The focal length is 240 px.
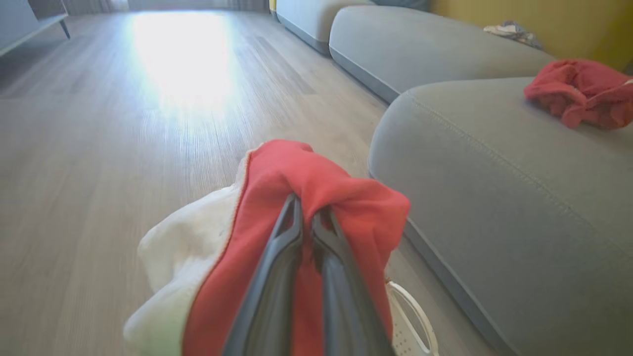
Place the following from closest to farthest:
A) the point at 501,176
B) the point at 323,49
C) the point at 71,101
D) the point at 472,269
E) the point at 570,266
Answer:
1. the point at 570,266
2. the point at 501,176
3. the point at 472,269
4. the point at 71,101
5. the point at 323,49

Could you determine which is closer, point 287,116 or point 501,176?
point 501,176

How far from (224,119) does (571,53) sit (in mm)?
1422

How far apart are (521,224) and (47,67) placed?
7.165ft

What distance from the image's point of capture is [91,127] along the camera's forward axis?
0.917 m

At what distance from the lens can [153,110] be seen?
104.0 centimetres

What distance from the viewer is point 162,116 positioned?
3.293 feet

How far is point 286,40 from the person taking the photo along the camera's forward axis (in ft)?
6.608

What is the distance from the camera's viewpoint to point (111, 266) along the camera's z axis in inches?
20.89

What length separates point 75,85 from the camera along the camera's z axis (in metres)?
1.162

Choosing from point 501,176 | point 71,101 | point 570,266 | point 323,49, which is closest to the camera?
point 570,266

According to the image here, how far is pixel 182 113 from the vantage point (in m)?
1.034

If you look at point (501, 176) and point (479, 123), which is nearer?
point (501, 176)

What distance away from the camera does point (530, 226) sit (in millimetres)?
325

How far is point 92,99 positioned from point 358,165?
1.232 m

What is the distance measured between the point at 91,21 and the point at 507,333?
11.034ft

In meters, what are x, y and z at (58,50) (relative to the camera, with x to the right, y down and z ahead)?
(-1.720, -0.810, 1.532)

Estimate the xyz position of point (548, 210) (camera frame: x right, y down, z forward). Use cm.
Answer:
(31.0, 5.3, 31.0)

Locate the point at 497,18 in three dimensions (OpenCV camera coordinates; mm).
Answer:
(885, -738, 1127)

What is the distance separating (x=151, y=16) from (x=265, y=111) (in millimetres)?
2273

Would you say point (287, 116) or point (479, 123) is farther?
point (287, 116)

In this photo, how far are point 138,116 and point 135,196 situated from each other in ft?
1.594

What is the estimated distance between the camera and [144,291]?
1.635 ft
